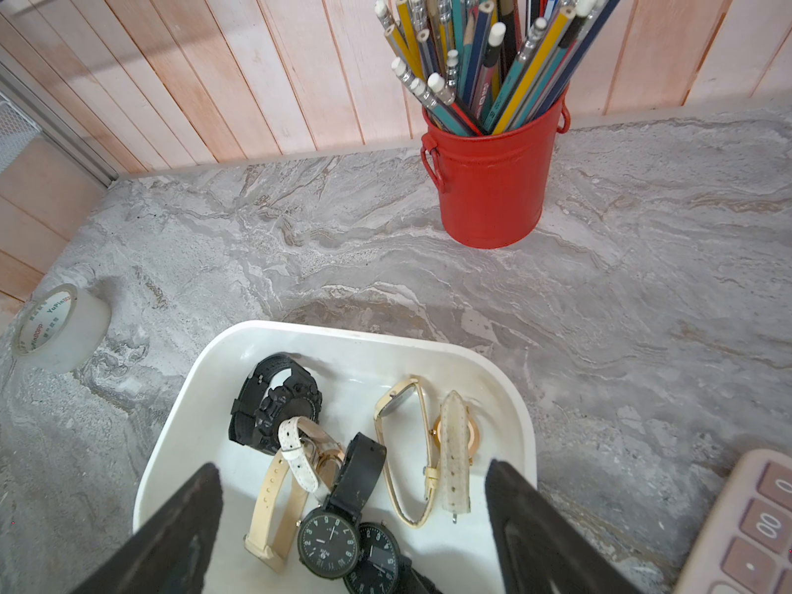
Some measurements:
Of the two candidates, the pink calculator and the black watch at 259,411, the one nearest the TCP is the black watch.
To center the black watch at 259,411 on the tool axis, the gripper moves 7.4 cm to the left and 9.5 cm down.
